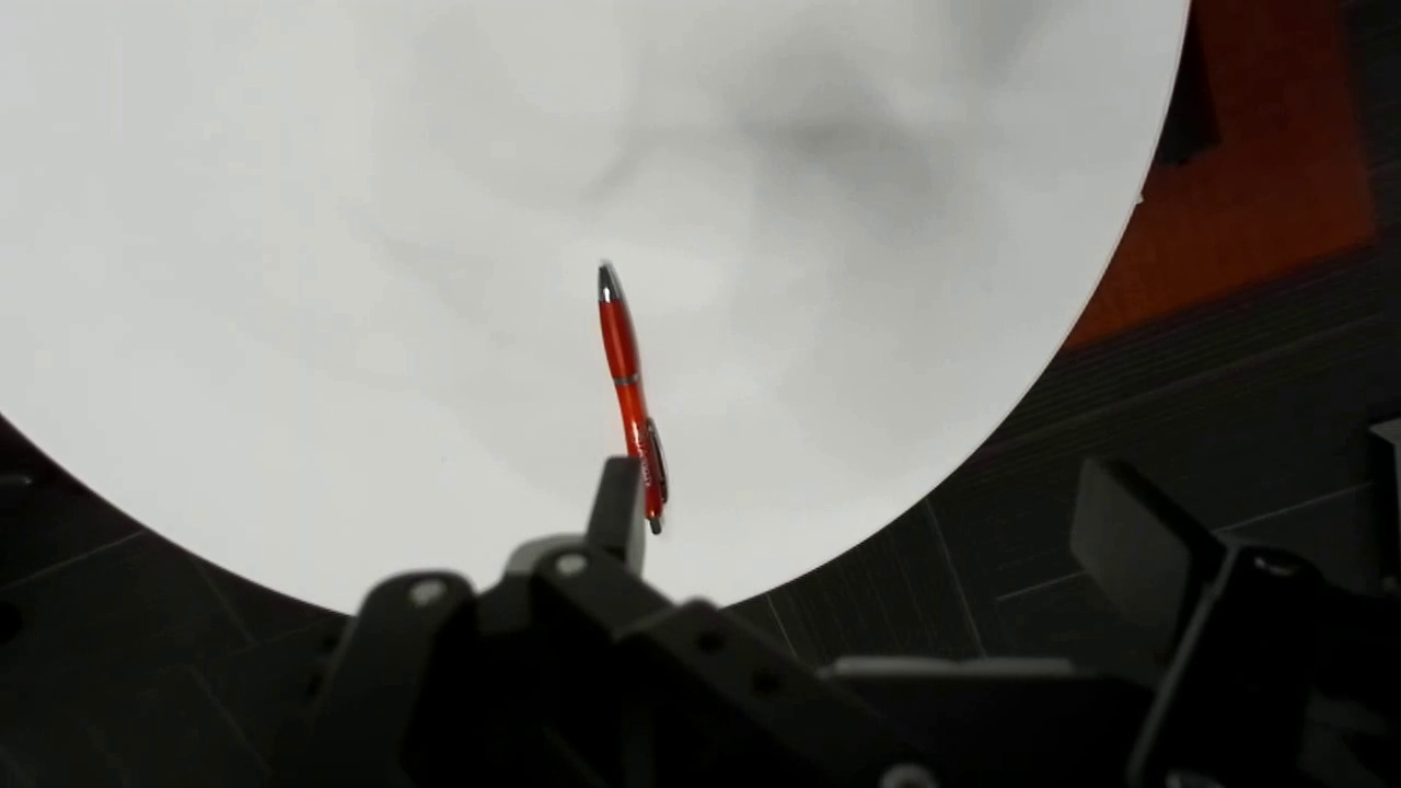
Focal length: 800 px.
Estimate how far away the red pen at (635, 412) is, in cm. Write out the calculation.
Real size: about 13.6 cm
Opposite edges: (600, 262), (662, 522)
Apparent size = sqrt((662 - 600)^2 + (522 - 262)^2) = 267 px
Depth = focal length * real size / apparent size = 800 * 13.6 / 267 = 40.7 cm
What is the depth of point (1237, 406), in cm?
110.6
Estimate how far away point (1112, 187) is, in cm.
35.1
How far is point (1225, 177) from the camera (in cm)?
100.5
